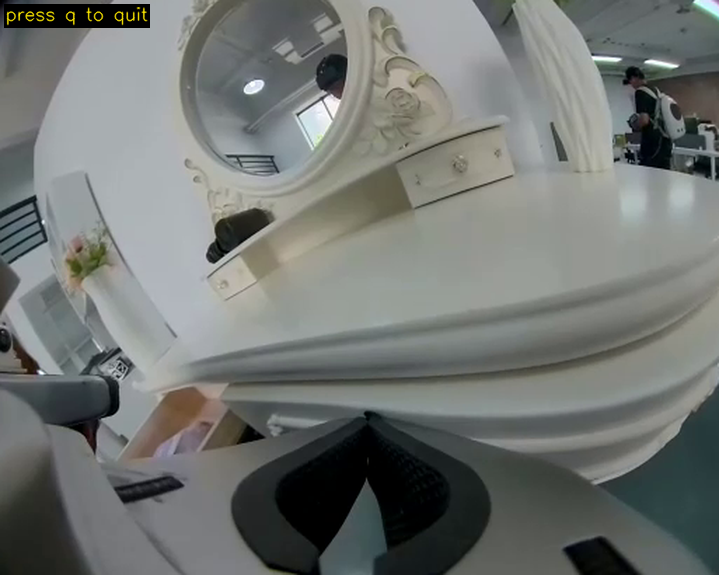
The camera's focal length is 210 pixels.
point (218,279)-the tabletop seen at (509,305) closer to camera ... The tabletop seen at (509,305).
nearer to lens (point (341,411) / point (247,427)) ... Point (341,411).
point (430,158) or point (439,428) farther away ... Point (430,158).
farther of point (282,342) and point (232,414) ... Point (232,414).
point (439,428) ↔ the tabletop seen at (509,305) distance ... 2.7 inches.
